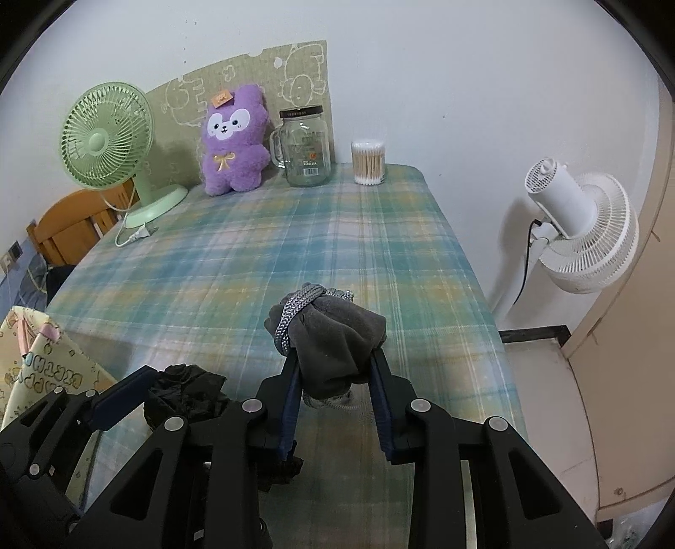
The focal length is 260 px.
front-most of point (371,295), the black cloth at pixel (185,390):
the black cloth at pixel (185,390)
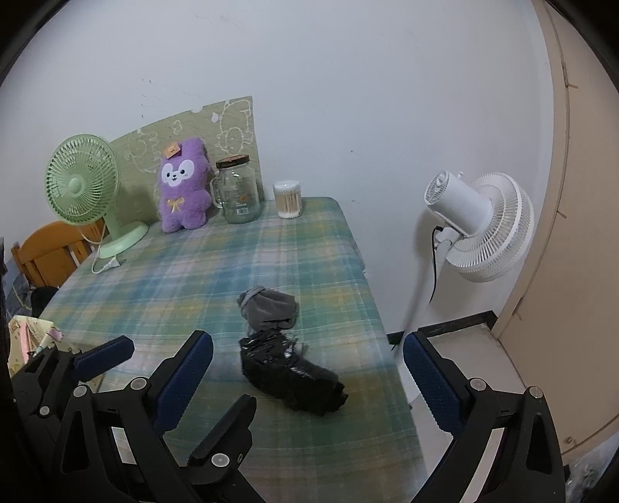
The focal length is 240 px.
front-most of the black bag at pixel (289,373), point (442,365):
point (442,365)
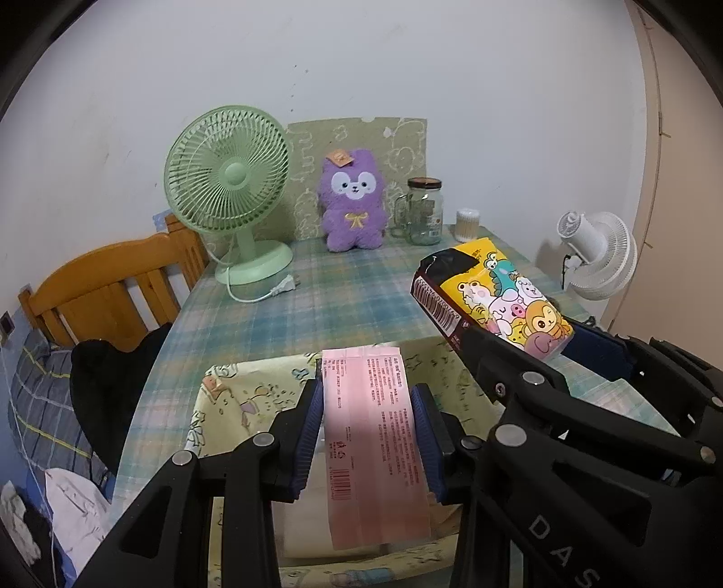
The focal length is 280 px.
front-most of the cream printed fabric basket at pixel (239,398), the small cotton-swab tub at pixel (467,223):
the cream printed fabric basket
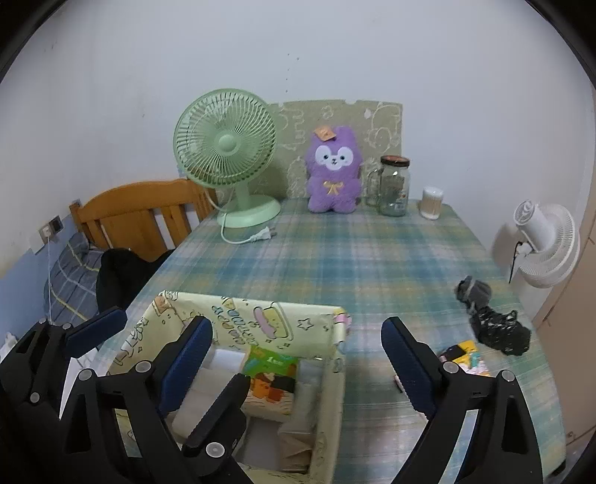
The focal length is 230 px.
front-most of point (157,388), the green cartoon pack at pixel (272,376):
point (157,388)
